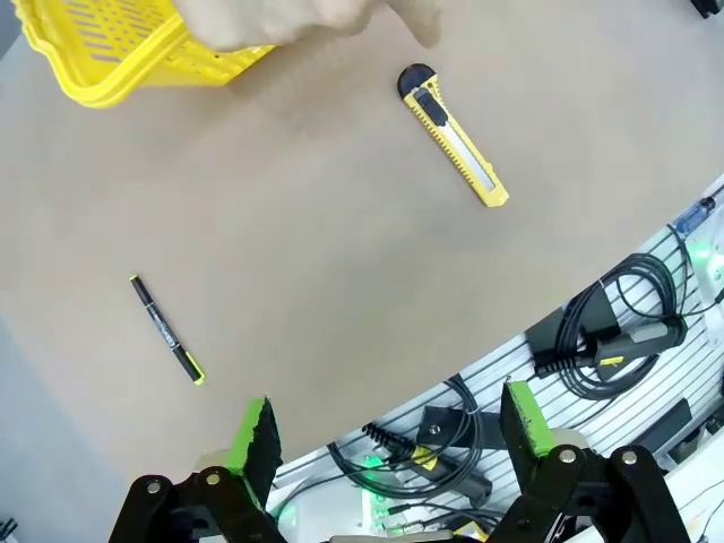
The distance between the camera and pixel 419,244 comes out to 36.9 centimeters.
The distance from pixel 628,120 to pixel 265,264 is 38.9 centimeters.
From the viewpoint of this photo, pixel 578,244 is 36.3 centimeters away.
Pixel 265,264 lies at roughly 37.7 centimeters from the camera.
